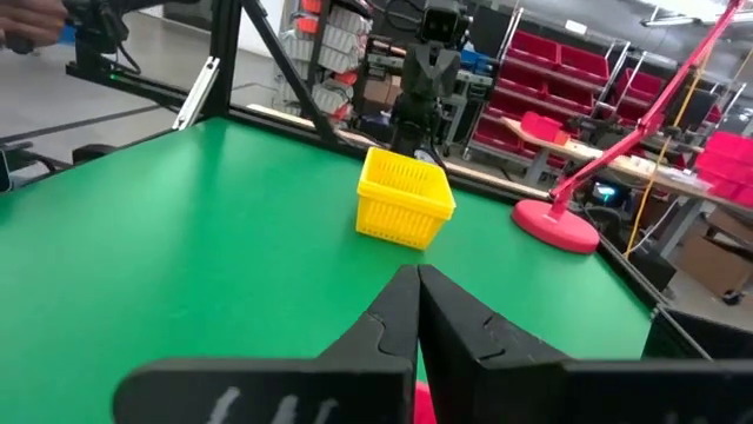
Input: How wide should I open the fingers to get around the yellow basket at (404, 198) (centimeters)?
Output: Somewhere near 11.0 centimeters.
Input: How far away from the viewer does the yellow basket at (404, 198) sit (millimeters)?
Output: About 422 millimeters.
